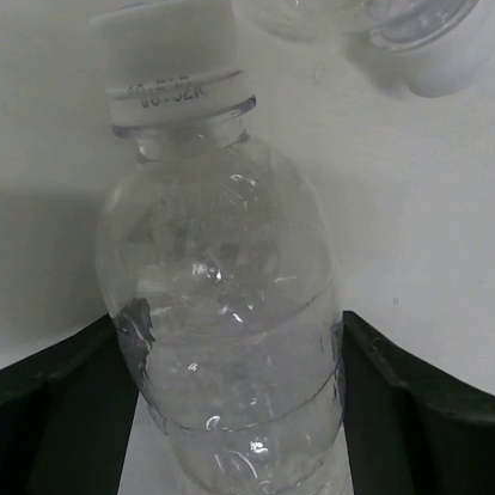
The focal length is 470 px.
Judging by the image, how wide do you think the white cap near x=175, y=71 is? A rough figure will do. 3 centimeters.
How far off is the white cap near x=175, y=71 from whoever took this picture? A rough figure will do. 11 centimeters.
